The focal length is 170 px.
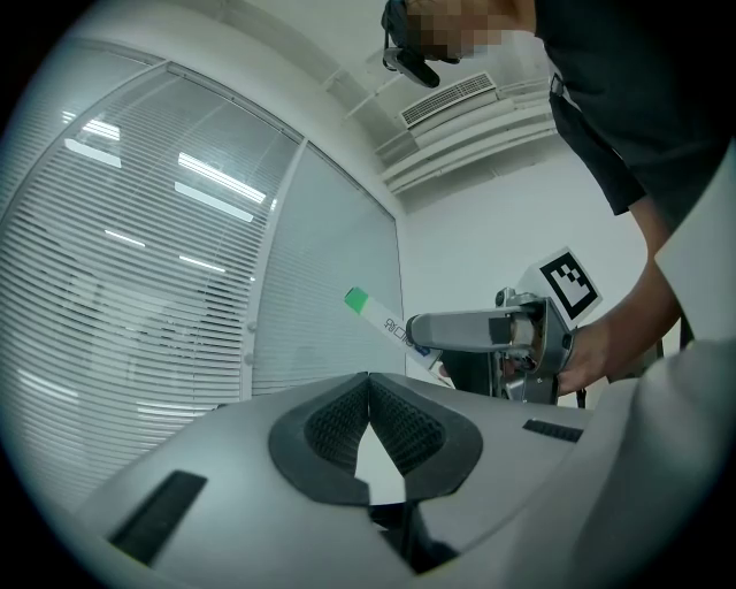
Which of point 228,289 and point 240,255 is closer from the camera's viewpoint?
point 228,289

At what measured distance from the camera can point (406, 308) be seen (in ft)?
5.046

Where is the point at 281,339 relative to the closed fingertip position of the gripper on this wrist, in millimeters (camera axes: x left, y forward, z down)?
(353, 521, 130)

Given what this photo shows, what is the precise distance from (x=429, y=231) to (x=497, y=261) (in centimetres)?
75.4

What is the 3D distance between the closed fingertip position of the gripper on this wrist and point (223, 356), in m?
0.615

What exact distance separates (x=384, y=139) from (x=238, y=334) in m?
2.953

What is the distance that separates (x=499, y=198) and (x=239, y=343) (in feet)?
7.299

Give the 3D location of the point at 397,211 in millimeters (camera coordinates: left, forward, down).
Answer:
(-338, 1912, -973)

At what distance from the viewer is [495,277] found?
3.981 ft

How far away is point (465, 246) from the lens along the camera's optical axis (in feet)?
4.720

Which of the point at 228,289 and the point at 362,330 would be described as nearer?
the point at 228,289

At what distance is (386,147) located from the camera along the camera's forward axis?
81.68 inches

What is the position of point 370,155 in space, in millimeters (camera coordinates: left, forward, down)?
(-29, 1875, -1764)

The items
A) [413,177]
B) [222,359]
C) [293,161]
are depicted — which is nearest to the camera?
[222,359]

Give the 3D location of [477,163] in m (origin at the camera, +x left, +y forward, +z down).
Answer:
(-1.310, 1.586, -1.559)

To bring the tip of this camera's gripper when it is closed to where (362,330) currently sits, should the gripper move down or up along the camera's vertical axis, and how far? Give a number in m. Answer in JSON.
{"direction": "down", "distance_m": 0.170}

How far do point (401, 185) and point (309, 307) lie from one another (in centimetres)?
189.5

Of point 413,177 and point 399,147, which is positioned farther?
point 399,147

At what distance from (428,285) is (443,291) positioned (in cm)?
15.4

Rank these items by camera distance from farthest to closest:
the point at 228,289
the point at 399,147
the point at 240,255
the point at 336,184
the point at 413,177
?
the point at 399,147, the point at 413,177, the point at 336,184, the point at 240,255, the point at 228,289

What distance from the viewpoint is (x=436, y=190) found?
1.835m

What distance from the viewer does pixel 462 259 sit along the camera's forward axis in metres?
1.419

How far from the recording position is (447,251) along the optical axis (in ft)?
5.013

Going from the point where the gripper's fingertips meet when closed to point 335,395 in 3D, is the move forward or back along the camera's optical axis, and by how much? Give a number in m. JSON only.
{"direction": "back", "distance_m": 0.031}

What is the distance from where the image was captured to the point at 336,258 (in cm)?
98.1

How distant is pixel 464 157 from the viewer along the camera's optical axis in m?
1.412

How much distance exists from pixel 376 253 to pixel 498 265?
3.324 feet
